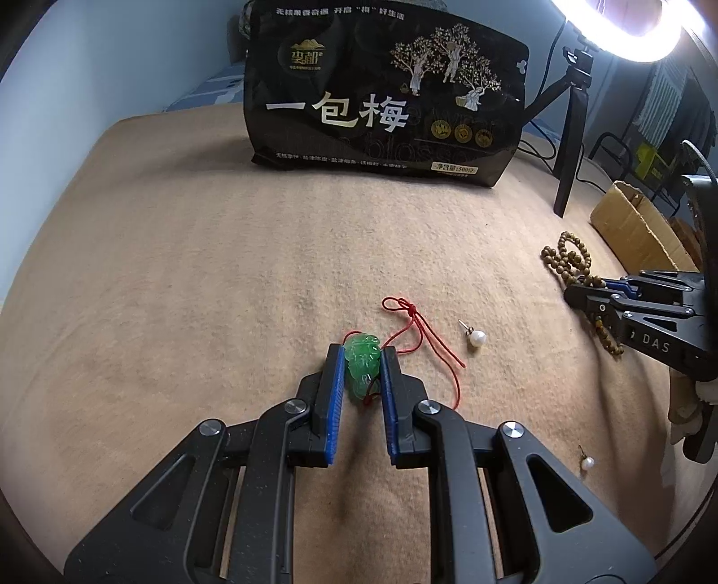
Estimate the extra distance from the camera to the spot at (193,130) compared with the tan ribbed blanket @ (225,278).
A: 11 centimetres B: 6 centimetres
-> A: 11 centimetres
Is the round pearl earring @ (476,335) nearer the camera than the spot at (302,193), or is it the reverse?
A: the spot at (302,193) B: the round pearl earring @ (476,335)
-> B: the round pearl earring @ (476,335)
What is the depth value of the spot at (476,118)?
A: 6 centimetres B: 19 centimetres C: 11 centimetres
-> B: 19 centimetres
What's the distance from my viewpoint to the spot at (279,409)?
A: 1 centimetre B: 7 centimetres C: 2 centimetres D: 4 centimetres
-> B: 7 centimetres
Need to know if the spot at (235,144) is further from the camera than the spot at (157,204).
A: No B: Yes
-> B: Yes
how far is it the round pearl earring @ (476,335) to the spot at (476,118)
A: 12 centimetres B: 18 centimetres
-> B: 18 centimetres
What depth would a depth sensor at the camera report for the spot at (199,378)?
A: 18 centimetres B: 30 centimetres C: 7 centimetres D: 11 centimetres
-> D: 11 centimetres
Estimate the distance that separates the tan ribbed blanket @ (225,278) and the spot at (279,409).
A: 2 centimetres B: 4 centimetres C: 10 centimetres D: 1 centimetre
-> C: 10 centimetres
